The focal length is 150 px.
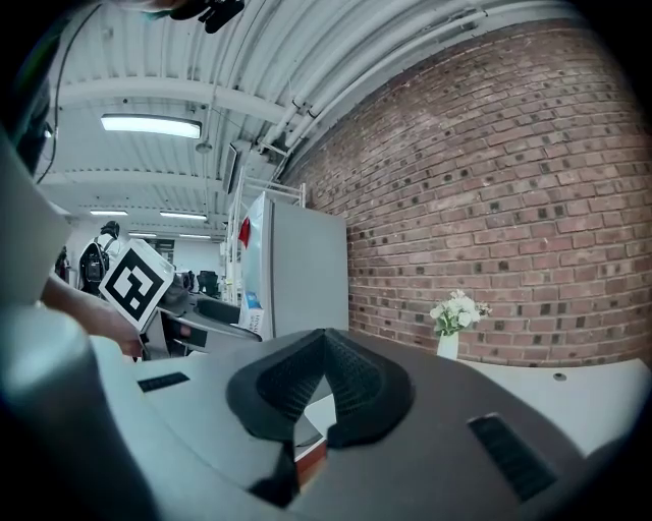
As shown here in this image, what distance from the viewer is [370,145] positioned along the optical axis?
92.5 cm

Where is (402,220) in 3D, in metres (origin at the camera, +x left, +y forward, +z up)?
(-0.397, 0.763, 0.188)

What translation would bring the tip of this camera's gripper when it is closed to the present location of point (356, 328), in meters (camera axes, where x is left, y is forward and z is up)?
(-0.198, 0.878, -0.437)

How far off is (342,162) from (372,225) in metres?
0.632

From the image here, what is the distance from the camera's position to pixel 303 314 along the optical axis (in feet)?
2.407

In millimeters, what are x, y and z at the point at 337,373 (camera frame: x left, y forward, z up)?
(-6, 85, -76)

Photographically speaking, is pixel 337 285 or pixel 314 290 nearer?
pixel 314 290

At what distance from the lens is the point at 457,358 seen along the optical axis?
491mm

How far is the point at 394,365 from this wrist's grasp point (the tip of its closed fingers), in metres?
0.060

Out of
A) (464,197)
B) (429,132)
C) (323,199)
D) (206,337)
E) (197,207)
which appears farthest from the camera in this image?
(197,207)

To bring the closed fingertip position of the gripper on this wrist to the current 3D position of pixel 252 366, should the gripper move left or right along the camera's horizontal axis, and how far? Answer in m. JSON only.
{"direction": "left", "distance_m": 0.027}

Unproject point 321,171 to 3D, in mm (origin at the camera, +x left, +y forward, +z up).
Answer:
(61, 1382, 812)

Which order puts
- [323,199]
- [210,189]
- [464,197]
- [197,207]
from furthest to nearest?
[197,207], [210,189], [323,199], [464,197]

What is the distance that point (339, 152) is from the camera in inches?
46.38

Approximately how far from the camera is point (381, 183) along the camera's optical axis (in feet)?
2.844

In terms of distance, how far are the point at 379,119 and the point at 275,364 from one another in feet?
4.404

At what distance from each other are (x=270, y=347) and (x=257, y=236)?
2.210 ft

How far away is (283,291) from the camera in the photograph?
0.677m

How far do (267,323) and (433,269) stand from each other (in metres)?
0.781

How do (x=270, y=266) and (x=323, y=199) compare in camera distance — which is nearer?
(x=270, y=266)

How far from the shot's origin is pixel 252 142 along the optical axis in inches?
67.63

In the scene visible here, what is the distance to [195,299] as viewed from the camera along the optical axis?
172 millimetres

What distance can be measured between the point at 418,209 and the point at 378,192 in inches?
11.02

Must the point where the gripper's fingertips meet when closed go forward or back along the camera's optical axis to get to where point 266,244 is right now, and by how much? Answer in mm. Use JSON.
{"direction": "forward", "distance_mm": 534}

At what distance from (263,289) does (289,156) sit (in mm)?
2004

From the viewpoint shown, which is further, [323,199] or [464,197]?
[323,199]

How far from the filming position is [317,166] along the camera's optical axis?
1447 millimetres
